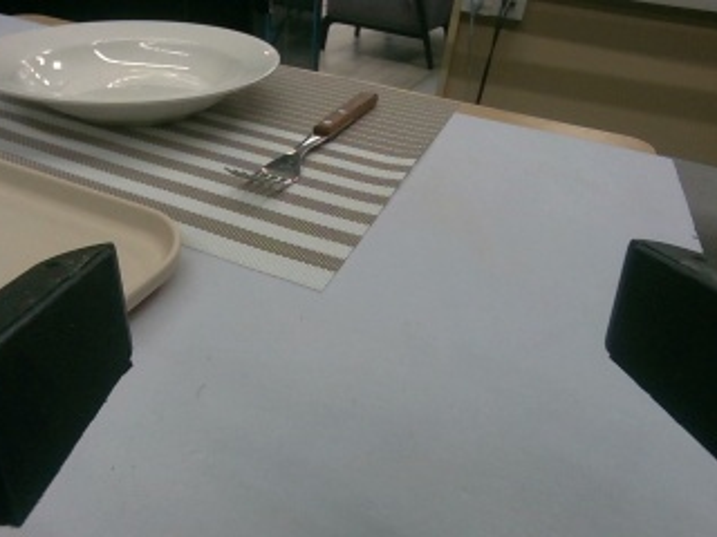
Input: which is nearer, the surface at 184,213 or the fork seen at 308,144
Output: The surface at 184,213.
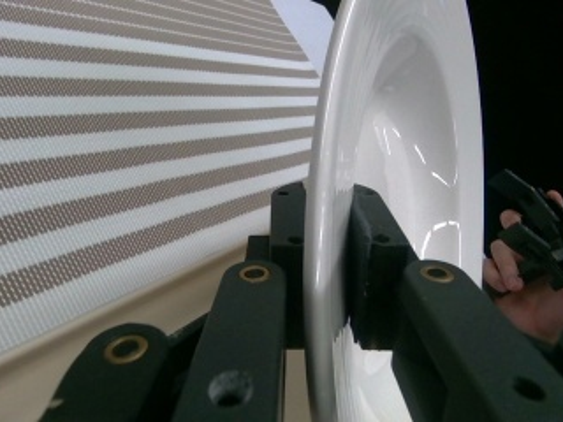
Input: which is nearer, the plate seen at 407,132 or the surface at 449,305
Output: The surface at 449,305.
